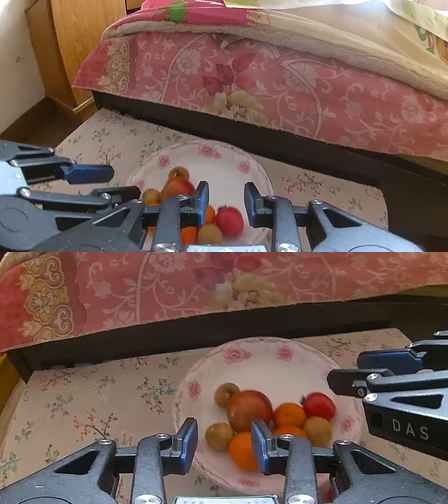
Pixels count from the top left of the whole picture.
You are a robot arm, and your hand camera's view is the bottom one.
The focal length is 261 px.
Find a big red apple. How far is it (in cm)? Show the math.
Location: (249, 409)
Opposite edges: (226, 416), (271, 403)
Size in pixels = √((271 − 226)² + (416 − 403)²) = 47 px
Actual size ≈ 4.2 cm
Distance = focal length × actual size / size in pixels = 261 × 4.2 / 47 = 23.3 cm
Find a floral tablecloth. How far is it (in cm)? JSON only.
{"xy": [87, 394], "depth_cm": 29.1}
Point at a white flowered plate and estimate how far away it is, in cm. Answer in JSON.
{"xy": [261, 352], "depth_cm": 29.9}
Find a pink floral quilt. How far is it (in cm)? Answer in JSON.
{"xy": [226, 268], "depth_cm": 28.6}
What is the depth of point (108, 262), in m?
0.268
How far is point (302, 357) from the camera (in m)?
0.287
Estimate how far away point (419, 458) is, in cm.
20.7
